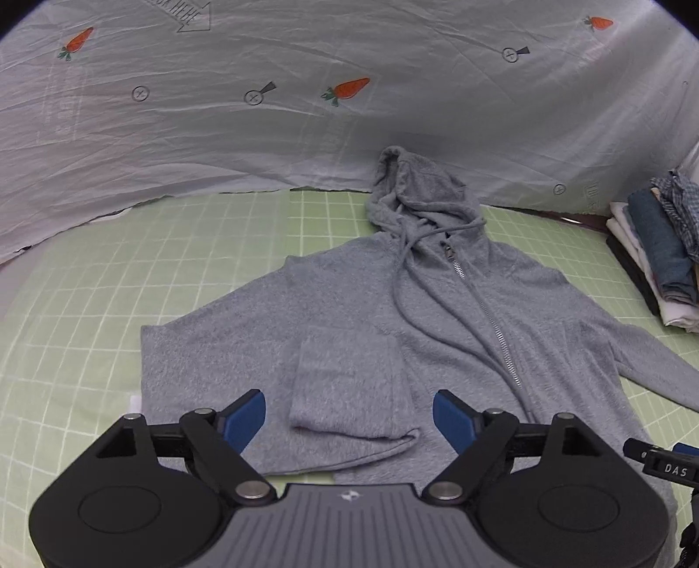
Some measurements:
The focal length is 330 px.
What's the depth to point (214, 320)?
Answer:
12.0 inches
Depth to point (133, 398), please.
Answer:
9.3 inches
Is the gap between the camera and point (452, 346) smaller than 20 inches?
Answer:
yes
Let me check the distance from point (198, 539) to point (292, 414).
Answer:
7.3 inches
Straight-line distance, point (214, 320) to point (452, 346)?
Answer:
9.3 inches
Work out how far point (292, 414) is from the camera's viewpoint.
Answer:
8.9 inches
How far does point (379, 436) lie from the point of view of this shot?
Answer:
8.9 inches
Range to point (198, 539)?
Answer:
1.7 inches
